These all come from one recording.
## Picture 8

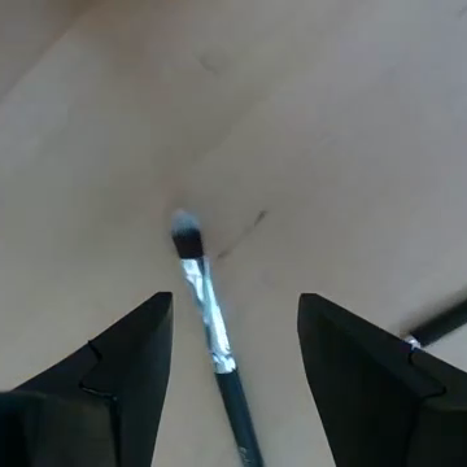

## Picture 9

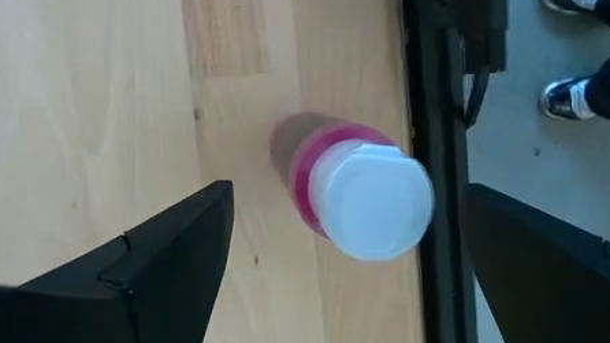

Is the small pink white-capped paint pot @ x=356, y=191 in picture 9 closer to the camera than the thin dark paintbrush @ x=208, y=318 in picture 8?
yes
